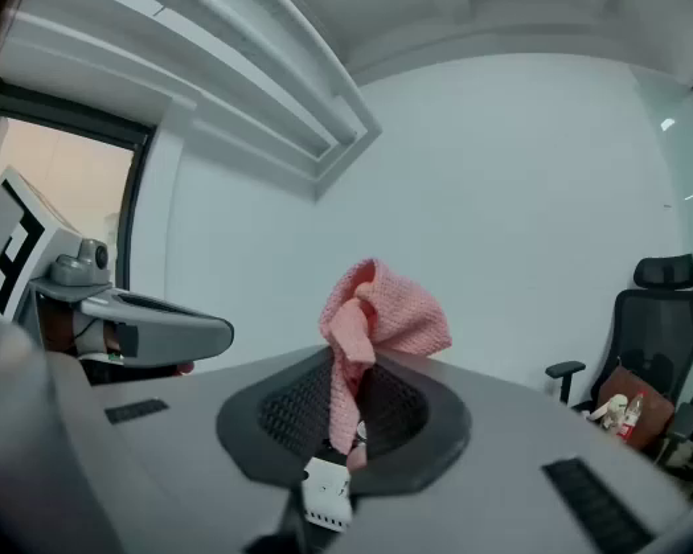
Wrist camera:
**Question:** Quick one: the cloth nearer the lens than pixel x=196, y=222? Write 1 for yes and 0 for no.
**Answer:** 1

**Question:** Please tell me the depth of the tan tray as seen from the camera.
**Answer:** No tan tray in view

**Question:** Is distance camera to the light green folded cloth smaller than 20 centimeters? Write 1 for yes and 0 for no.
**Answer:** Not in frame

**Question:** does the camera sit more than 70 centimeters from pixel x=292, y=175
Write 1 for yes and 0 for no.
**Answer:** 1

